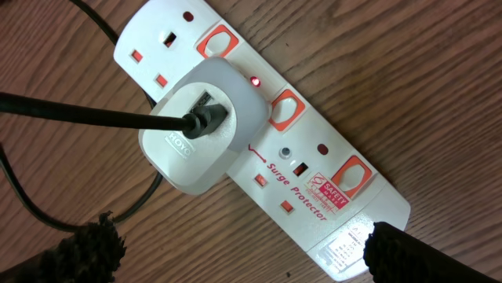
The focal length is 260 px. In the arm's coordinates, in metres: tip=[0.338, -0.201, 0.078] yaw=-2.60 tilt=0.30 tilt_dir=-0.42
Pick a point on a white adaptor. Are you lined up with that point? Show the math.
White adaptor: at (311, 181)
Where the gripper would land: (266, 181)
Offset right in the picture ≈ 0.025 m
Offset up in the picture ≈ 0.003 m
Picture right, in the arm's axes = (cos(yaw), sin(yaw)) = (cos(-2.60), sin(-2.60)) = (-0.857, -0.516)
Picture up, in the arm's axes = (-sin(yaw), cos(yaw)) = (0.516, -0.857)
Move = offset right × picture right + offset up × picture up = 0.025 × (-0.857, -0.516) + 0.003 × (0.516, -0.857) = (-0.020, -0.015) m
New position = tip + move = (0.338, -0.201) + (-0.020, -0.015) = (0.318, -0.216) m
Length of the move = √((-0.020)² + (-0.015)²) = 0.025 m
Lined up (within 0.02 m)? 0.025 ≥ 0.02, so no
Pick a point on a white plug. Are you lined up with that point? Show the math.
White plug: at (192, 161)
Where the gripper would land: (266, 181)
Offset right in the picture ≈ -0.033 m
Offset up in the picture ≈ 0.020 m
Picture right, in the arm's axes = (cos(yaw), sin(yaw)) = (cos(-2.60), sin(-2.60)) = (-0.857, -0.516)
Picture up, in the arm's axes = (-sin(yaw), cos(yaw)) = (0.516, -0.857)
Move = offset right × picture right + offset up × picture up = -0.033 × (-0.857, -0.516) + 0.020 × (0.516, -0.857) = (0.039, 0.000) m
New position = tip + move = (0.338, -0.201) + (0.039, 0.000) = (0.377, -0.201) m
Length of the move = √(0.039² + 0.000²) = 0.039 m
Lined up (within 0.02 m)? 0.039 ≥ 0.02, so no
